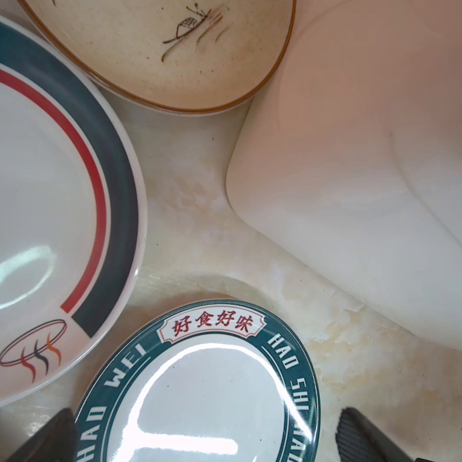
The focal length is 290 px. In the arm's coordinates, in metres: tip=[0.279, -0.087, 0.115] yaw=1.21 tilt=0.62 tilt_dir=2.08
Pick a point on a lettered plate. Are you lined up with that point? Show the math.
Lettered plate: at (199, 415)
Where the gripper would land if lowered straight down: (148, 343)
Error right in the picture ≈ 0.038 m
Error up in the picture ≈ -0.055 m
Picture right, in the arm's axes = (cos(yaw), sin(yaw)) = (cos(1.21), sin(1.21)) = (0.353, 0.936)
Picture up, in the arm's axes = (-sin(yaw), cos(yaw)) = (-0.936, 0.353)
Move = error right * picture right + error up * picture up = 0.038 * (0.353, 0.936) + (-0.055) * (-0.936, 0.353) = (0.065, 0.016) m
Target = tip + move = (0.279, -0.087) + (0.065, 0.016) = (0.344, -0.071) m
Length of the move = sqrt(0.065^2 + 0.016^2) = 0.067 m
Lined up (within 0.02 m)? 0.067 >= 0.02, so no
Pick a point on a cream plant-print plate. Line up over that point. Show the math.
Cream plant-print plate: at (184, 57)
Where the gripper would land if lowered straight down: (148, 343)
Error right in the picture ≈ 0.026 m
Error up in the picture ≈ 0.170 m
Picture right, in the arm's axes = (cos(yaw), sin(yaw)) = (cos(1.21), sin(1.21)) = (0.353, 0.936)
Picture up, in the arm's axes = (-sin(yaw), cos(yaw)) = (-0.936, 0.353)
Move = error right * picture right + error up * picture up = 0.026 * (0.353, 0.936) + 0.170 * (-0.936, 0.353) = (-0.150, 0.084) m
Target = tip + move = (0.279, -0.087) + (-0.150, 0.084) = (0.129, -0.003) m
Length of the move = sqrt((-0.150)^2 + 0.084^2) = 0.172 m
Lined up to begin with (within 0.02 m)? 0.172 >= 0.02, so no
